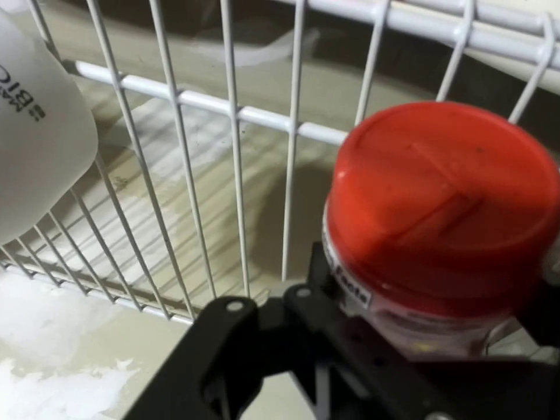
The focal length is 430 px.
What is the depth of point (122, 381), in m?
0.356
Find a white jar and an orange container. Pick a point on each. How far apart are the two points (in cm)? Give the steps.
White jar: pixel (20, 129), depth: about 15.4 cm
Orange container: pixel (446, 192), depth: about 11.4 cm
Offset across the image: about 14.5 cm
Depth offset = 15.4 - 11.4 = 4.0 cm
Distance = sqrt(offset across the image^2 + depth offset^2) = sqrt(14.5^2 + 4.0^2) = 15.0 cm
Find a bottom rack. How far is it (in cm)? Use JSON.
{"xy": [266, 119], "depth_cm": 17.0}
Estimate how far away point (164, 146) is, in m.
0.534
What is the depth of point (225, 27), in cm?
14.3
